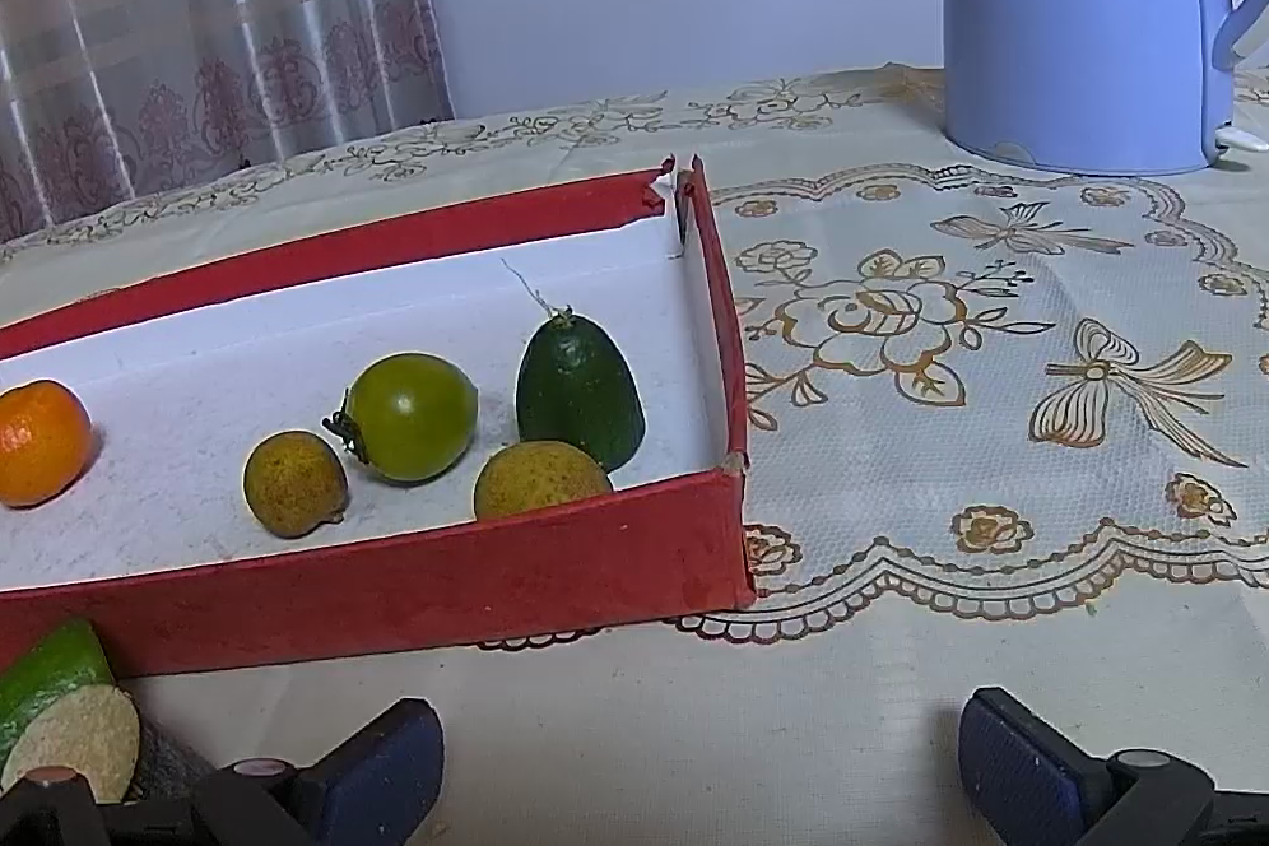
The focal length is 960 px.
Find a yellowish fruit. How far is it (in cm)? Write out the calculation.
Location: (530, 473)
Endpoints: (476, 487), (595, 461)
Apparent span = √((595 - 476)² + (487 - 461)²) = 122 px
Actual span ≈ 2.6 cm
Depth = focal length · actual span / apparent span = 960 · 2.6 / 122 = 20.5 cm
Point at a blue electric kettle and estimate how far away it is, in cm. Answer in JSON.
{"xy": [1096, 42], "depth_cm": 36.6}
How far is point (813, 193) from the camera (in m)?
0.40
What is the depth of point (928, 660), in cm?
17.6
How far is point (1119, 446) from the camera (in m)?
0.22
